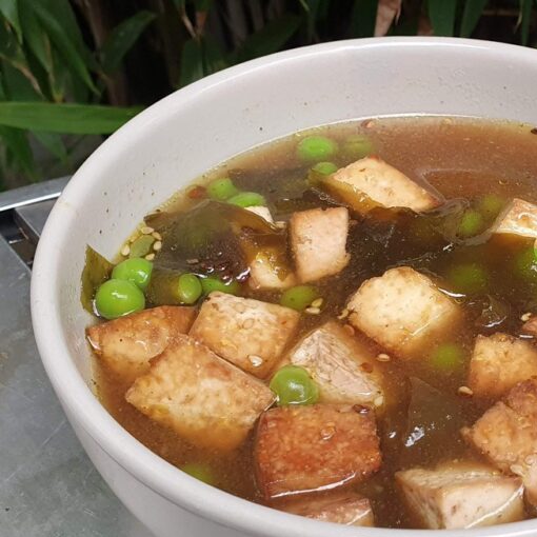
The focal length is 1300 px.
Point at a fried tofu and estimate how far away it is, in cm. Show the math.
Location: (200, 395)
Opposite edges: (141, 375), (257, 416)
Size in the image = √((257 - 141)² + (416 - 375)²) = 123 px
True size ≈ 2.4 cm
Depth = focal length × true size / size in the image = 1300 × 2.4 / 123 = 25.4 cm
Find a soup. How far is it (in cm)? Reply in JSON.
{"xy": [419, 327], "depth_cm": 27.8}
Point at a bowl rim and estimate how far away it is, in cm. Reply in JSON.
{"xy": [383, 536], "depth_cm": 20.7}
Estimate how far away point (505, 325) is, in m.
0.28
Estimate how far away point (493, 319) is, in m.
0.28
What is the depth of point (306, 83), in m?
0.32
